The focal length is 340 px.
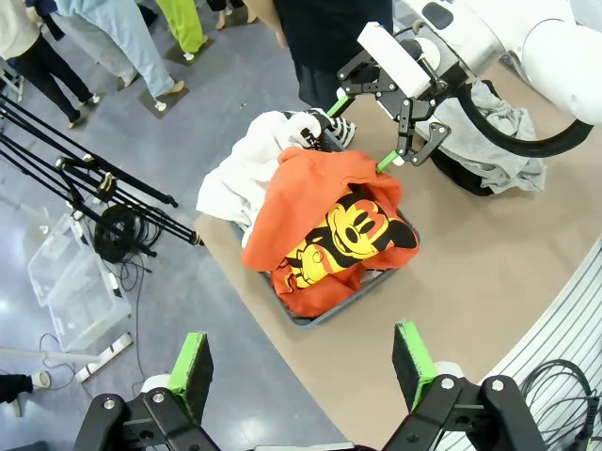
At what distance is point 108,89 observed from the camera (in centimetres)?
233.3

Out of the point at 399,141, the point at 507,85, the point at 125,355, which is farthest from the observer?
the point at 125,355

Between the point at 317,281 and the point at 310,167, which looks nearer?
the point at 310,167

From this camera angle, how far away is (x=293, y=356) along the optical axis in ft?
1.86

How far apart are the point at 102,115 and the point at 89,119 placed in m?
0.16

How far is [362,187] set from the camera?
0.41 metres

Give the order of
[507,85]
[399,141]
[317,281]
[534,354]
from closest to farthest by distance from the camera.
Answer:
[399,141]
[317,281]
[534,354]
[507,85]

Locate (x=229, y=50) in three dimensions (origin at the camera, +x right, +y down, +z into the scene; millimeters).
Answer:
(-494, -1226, 2119)

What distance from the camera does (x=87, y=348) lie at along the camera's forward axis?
5.289 ft

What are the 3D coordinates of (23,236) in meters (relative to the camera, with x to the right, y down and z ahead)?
(-2.205, 0.081, 2.066)

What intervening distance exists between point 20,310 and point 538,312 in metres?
2.87

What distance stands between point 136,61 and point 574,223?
2.11 m

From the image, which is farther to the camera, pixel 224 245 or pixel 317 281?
pixel 224 245

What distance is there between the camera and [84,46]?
1.81m

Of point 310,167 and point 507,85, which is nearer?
point 310,167

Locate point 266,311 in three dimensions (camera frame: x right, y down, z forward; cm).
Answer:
(-6.0, 15.4, 60.0)

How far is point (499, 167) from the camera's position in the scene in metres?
0.49

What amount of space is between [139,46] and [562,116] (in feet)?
6.39

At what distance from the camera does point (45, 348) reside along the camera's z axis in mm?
1690

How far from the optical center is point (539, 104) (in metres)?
0.61

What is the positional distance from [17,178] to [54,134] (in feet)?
1.94

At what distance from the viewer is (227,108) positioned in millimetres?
1939

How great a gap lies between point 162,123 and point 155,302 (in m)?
1.15
